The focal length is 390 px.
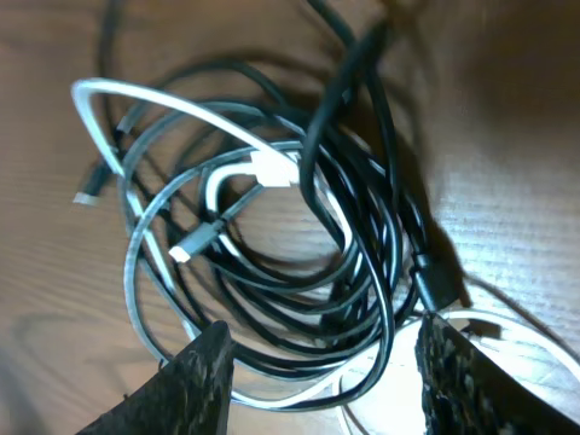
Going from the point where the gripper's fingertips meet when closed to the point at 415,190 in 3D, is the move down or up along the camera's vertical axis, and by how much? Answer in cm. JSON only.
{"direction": "up", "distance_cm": 4.5}

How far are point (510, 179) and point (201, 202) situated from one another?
137 mm

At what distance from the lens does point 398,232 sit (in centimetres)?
14.1

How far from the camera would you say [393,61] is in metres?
0.141

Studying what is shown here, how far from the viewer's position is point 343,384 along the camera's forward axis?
0.191m

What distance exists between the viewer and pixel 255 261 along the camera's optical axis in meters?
0.198

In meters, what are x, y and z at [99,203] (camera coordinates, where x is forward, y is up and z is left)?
(0.245, 0.008, 0.115)

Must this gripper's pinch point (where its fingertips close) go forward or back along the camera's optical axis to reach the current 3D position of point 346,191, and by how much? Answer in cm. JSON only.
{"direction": "forward", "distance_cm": 4.9}

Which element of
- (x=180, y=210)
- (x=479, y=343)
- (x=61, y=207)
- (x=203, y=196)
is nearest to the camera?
(x=479, y=343)

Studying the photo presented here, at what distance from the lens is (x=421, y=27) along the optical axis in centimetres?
13.4

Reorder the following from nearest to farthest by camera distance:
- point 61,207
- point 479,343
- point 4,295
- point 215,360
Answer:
point 215,360, point 479,343, point 61,207, point 4,295

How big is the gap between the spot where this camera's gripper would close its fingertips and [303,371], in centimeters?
9.8

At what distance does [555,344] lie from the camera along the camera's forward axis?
0.452 ft

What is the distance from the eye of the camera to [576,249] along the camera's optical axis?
12.8 cm

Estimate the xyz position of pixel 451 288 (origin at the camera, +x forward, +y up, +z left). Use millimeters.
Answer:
(144, -27, -61)

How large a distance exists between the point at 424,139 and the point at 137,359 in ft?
0.770

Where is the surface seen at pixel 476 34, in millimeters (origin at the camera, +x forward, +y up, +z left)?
(126, 61, -63)

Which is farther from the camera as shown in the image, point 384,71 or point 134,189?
point 134,189

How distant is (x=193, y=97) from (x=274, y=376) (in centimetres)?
13.9

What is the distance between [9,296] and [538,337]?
37.6 cm

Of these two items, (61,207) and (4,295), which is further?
(4,295)

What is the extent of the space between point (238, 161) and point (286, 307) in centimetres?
7.3

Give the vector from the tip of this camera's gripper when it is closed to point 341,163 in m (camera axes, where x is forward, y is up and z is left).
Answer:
(0.046, 0.054, -0.013)

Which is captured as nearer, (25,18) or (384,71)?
(384,71)

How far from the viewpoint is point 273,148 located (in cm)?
15.6

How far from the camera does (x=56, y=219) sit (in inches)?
10.70

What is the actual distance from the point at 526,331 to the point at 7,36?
0.317m
